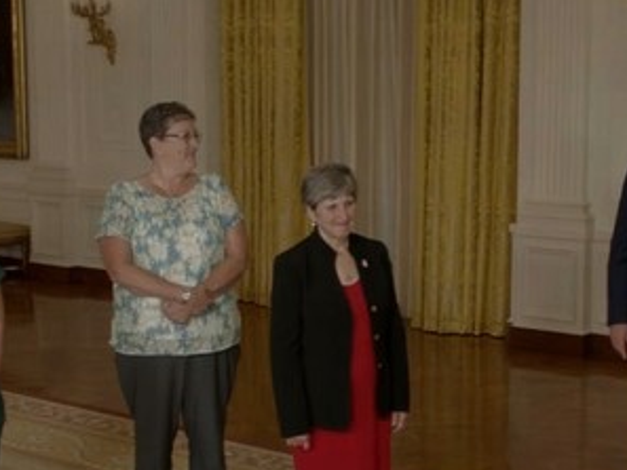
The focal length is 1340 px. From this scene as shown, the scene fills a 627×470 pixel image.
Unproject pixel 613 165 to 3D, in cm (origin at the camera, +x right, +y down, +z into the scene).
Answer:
(200, -47, 881)

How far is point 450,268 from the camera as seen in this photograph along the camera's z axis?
9768mm

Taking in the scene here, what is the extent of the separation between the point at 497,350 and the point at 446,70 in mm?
2069

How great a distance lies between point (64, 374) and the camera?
8535 millimetres

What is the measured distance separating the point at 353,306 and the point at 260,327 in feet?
20.1

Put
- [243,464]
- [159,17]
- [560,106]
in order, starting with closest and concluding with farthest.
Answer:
[243,464] → [560,106] → [159,17]

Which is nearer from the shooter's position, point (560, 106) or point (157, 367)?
point (157, 367)

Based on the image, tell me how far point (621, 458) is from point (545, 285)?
2.85 meters

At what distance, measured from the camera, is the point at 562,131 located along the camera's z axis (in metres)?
9.00

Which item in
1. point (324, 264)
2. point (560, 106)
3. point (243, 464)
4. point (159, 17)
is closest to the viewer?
point (324, 264)

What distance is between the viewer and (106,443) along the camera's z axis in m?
6.87

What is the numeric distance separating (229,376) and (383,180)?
5789mm

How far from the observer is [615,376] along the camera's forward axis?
829 cm

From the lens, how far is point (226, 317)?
15.8 ft

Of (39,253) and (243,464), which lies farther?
(39,253)

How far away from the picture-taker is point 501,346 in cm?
934

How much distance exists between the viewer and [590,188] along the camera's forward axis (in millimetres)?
8929

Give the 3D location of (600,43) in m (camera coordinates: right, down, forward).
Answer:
(1.90, -1.27, 8.81)

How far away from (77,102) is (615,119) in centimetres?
535

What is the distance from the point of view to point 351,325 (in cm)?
422

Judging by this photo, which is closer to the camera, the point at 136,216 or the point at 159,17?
the point at 136,216

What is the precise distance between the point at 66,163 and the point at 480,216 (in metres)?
4.41

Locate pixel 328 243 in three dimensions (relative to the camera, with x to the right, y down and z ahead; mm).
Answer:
(51, 29, 4242)
